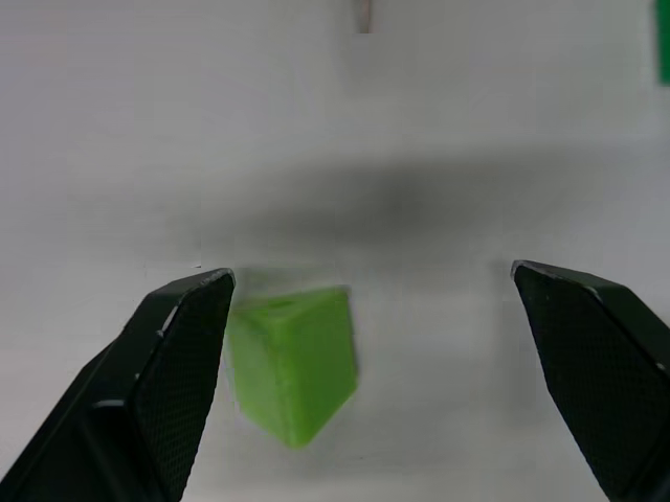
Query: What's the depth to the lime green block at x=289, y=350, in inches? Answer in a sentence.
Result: The camera is separated from the lime green block at x=289, y=350 by 3.6 inches.
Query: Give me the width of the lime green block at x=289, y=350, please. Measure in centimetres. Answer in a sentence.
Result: The width of the lime green block at x=289, y=350 is 3.3 centimetres.
